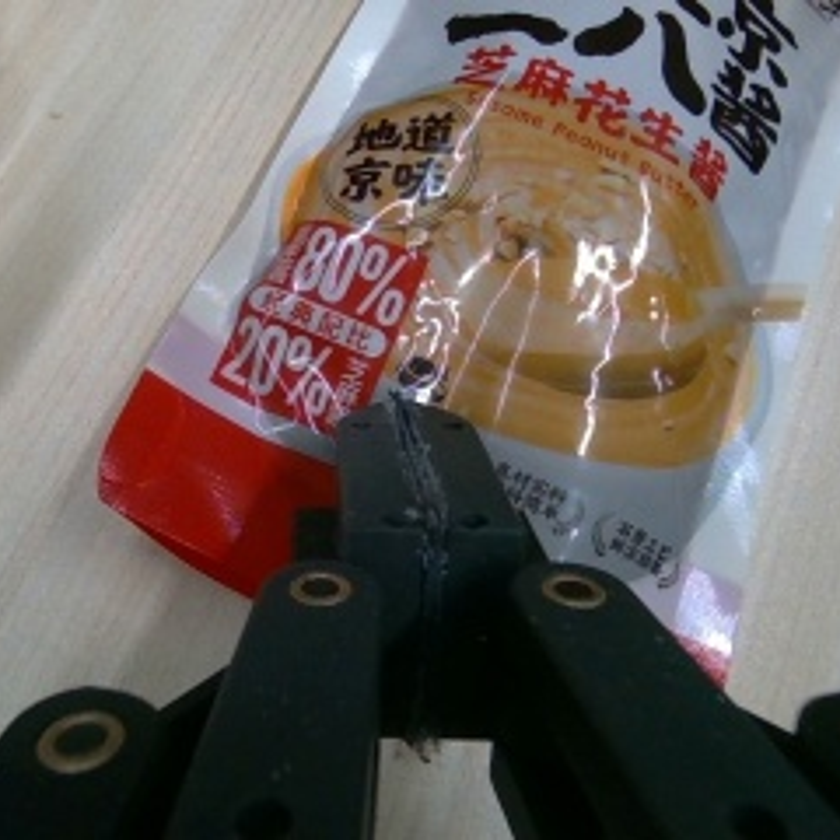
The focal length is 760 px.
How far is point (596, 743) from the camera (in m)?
0.05
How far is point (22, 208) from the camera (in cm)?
12.3
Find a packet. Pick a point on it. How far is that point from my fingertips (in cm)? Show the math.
Where the fingertips would meet: pixel (397, 470), depth ~ 11.4 cm
Packet: pixel (495, 257), depth ~ 10.9 cm
Ahead = object depth - fingertip depth = 10.9 - 11.4 = -0.5 cm
Right of the fingertips ~ 1.4 cm
Down from the fingertips ~ -3.1 cm
Distance = sqrt(ahead**2 + right**2 + down**2) = sqrt((-0.5)**2 + 1.4**2 + (-3.1)**2) = 3.4 cm
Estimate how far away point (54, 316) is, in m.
0.12
